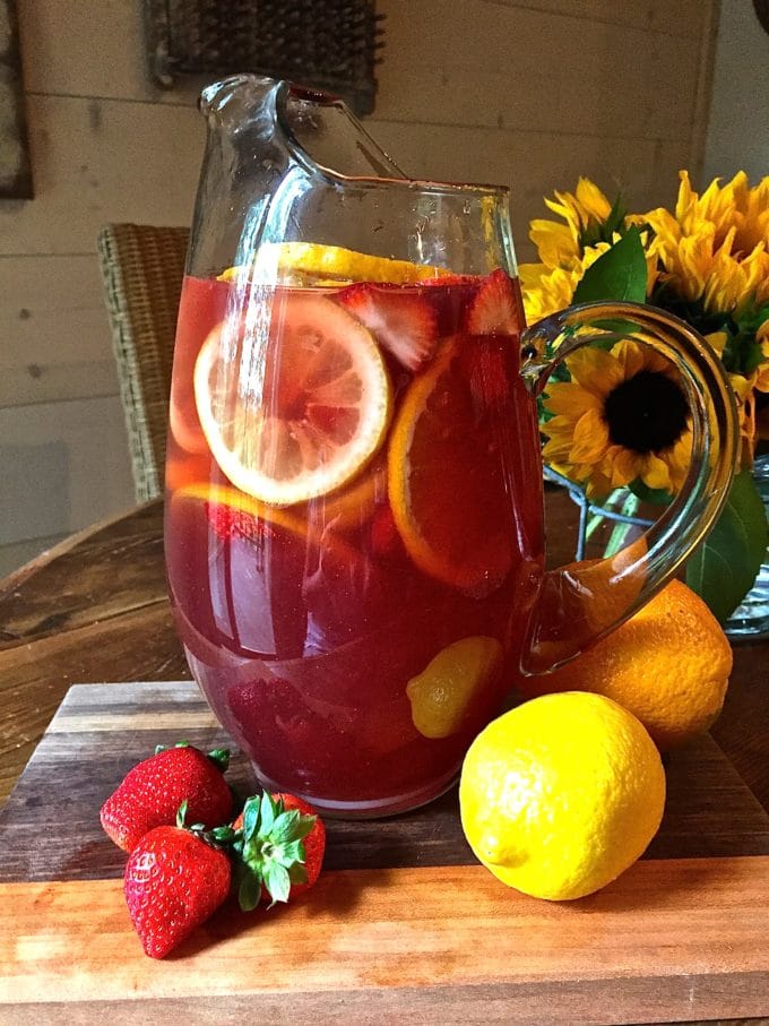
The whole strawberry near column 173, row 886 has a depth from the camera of 0.43 m.
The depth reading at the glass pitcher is 0.44 m.
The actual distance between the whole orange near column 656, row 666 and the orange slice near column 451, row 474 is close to 0.12 m.
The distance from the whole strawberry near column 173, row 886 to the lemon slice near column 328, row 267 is 0.20 m.
